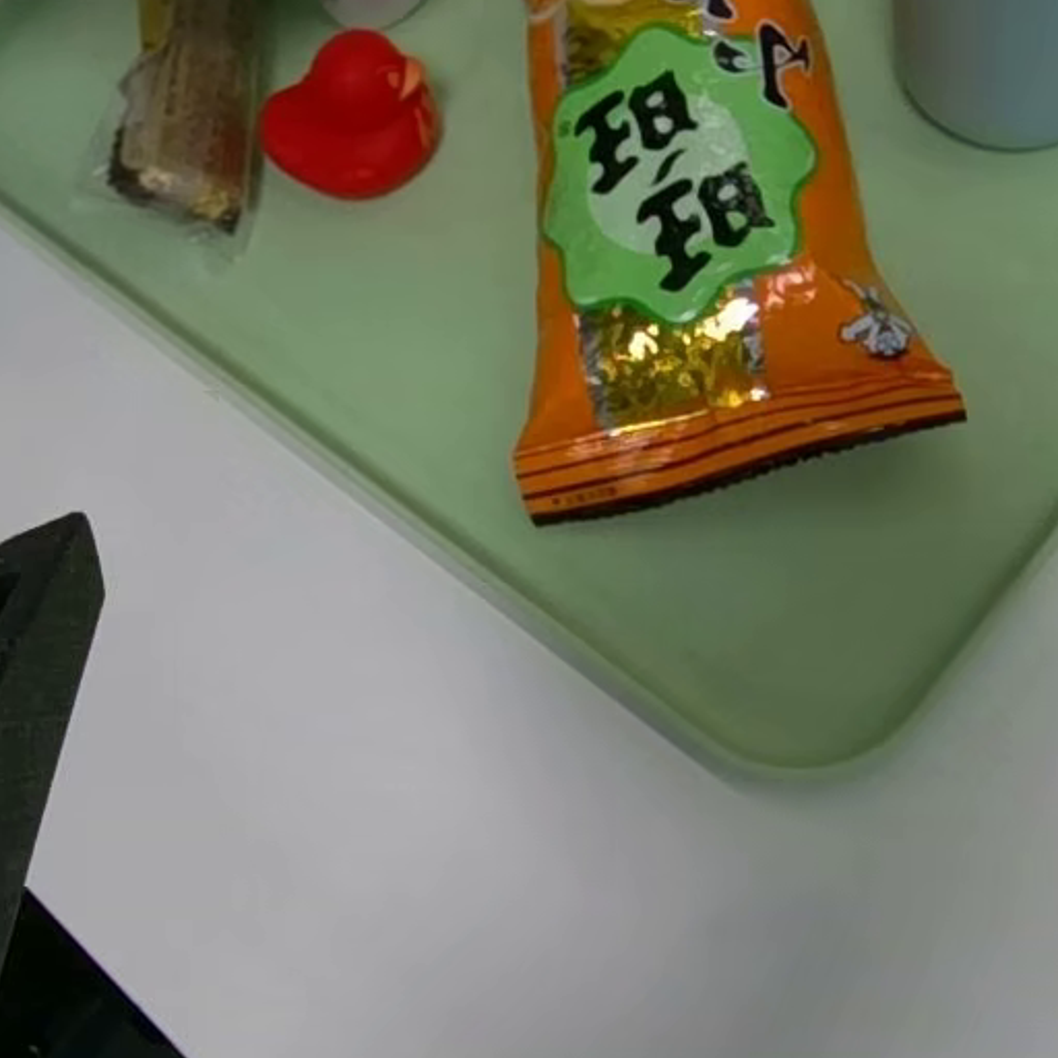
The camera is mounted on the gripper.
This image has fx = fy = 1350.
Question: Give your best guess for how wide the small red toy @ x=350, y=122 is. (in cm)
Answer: Maybe 4.7 cm.

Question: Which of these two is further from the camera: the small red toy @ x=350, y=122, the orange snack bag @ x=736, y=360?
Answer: The small red toy, by depth.

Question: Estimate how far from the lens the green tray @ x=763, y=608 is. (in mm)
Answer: That's 334 mm.

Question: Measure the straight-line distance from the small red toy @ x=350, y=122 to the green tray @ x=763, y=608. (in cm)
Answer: That's roughly 17.9 cm.

